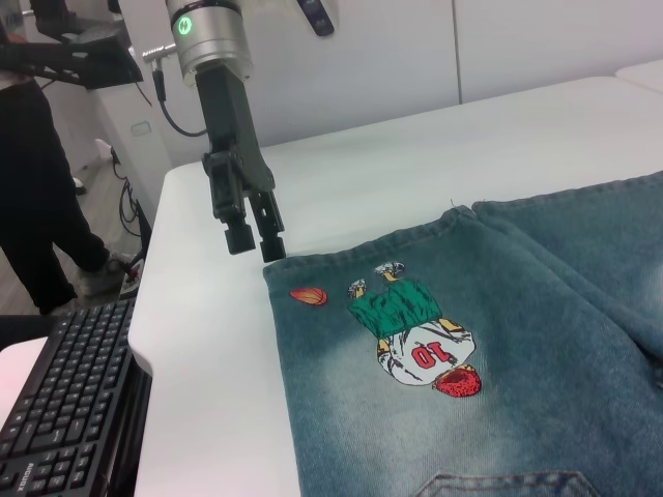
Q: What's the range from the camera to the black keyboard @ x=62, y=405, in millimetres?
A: 707 mm
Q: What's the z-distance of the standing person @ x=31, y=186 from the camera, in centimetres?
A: 183.3 cm
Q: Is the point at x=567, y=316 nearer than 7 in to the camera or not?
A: no
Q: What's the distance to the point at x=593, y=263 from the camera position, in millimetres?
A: 449 mm
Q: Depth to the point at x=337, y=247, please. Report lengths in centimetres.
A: 53.6 cm
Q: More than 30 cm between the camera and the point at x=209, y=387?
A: yes
